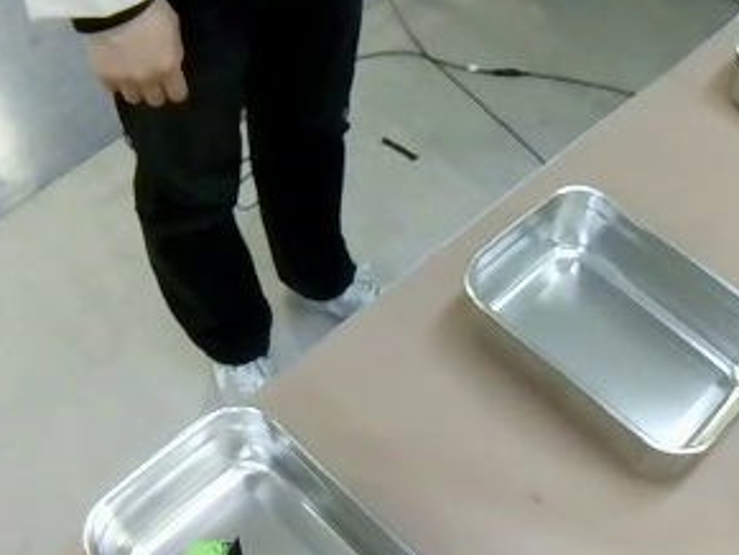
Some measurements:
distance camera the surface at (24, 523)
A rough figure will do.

roughly 58 inches

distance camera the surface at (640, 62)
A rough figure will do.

roughly 83 inches

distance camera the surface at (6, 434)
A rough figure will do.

roughly 61 inches

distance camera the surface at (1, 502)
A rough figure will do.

roughly 58 inches

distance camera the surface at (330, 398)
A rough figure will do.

roughly 22 inches

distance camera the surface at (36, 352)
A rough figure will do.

roughly 65 inches

